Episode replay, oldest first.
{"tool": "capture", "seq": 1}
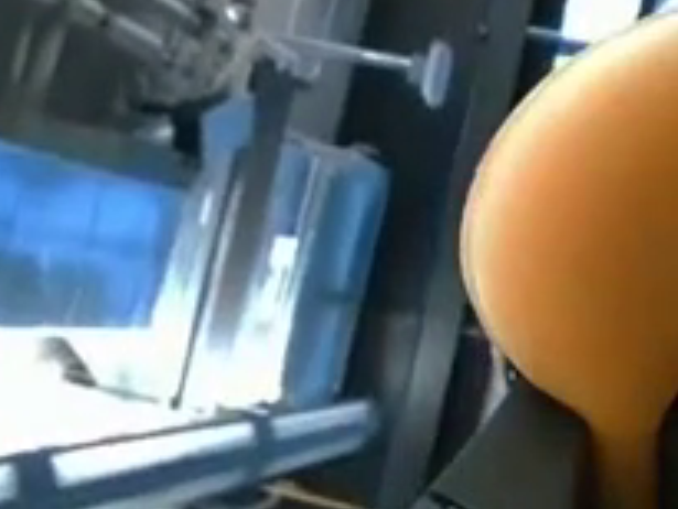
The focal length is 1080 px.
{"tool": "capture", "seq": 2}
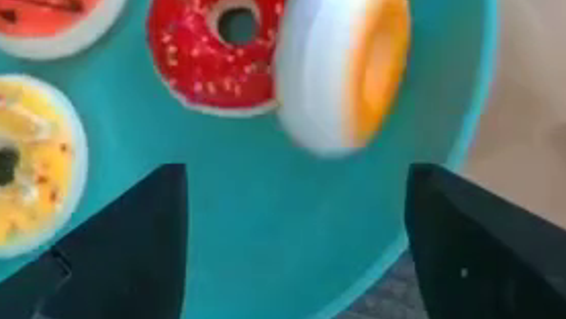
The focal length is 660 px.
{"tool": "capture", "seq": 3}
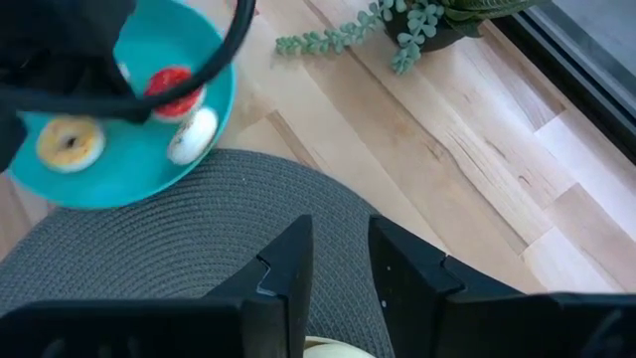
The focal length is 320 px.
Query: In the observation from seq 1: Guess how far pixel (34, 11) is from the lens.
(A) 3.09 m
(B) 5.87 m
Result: A
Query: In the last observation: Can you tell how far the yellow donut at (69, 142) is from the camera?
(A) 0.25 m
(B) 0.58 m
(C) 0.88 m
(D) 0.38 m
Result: A
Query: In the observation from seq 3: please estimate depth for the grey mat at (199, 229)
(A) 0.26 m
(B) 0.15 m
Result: A
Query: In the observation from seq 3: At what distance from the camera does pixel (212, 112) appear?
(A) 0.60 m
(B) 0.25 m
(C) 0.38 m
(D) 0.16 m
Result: B
